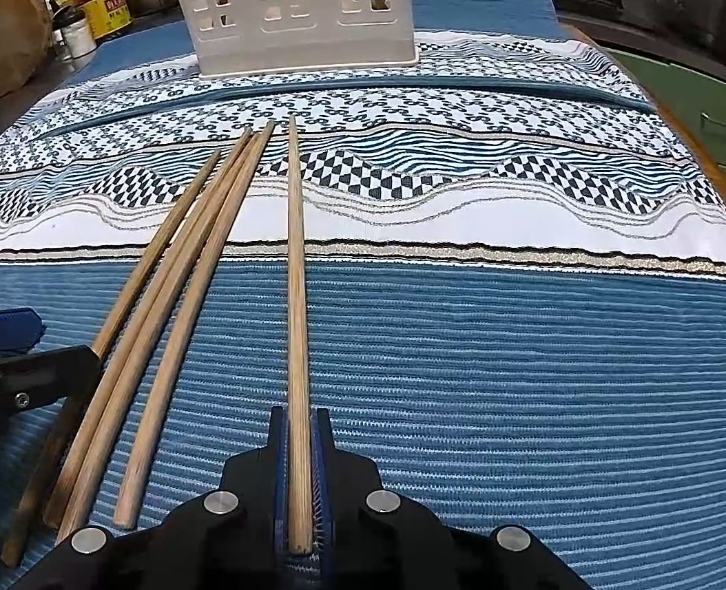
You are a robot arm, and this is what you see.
<question>Which one is more in the foreground, the single chopstick at x=295, y=286 or pixel x=214, y=552? Reply in plain English.</question>
<answer>Of the single chopstick at x=295, y=286 and pixel x=214, y=552, the one in front from the camera's view is pixel x=214, y=552.</answer>
<question>Find the depth of pixel x=324, y=149. Reply in plain English.</question>
<answer>The distance from the camera to pixel x=324, y=149 is 23.0 cm.</answer>
<question>If I'm looking through this camera, how far away is pixel x=35, y=418? Reply in plain English.</question>
<answer>The camera sees pixel x=35, y=418 at a depth of 13.0 cm.</answer>
<question>How far would I have to move to get from the single chopstick at x=295, y=286 to pixel x=51, y=434 in a straight line? Reply in plain English.</question>
<answer>Measured in 3D, the distance from the single chopstick at x=295, y=286 to pixel x=51, y=434 is 11.5 cm.</answer>
<question>How far does pixel x=234, y=292 lie from the point of view of this shot? Reply in plain English.</question>
<answer>In this image, the depth of pixel x=234, y=292 is roughly 16.7 cm.</answer>
<question>Which is nearer in depth, pixel x=35, y=58 or pixel x=527, y=429? Reply in plain English.</question>
<answer>Looking at pixel x=35, y=58 and pixel x=527, y=429, what sits nearer the lens is pixel x=527, y=429.</answer>
<question>How much distance lies between pixel x=527, y=429 and pixel x=35, y=418, point to point? Reply in plain English.</question>
<answer>The actual distance between pixel x=527, y=429 and pixel x=35, y=418 is close to 18.7 cm.</answer>
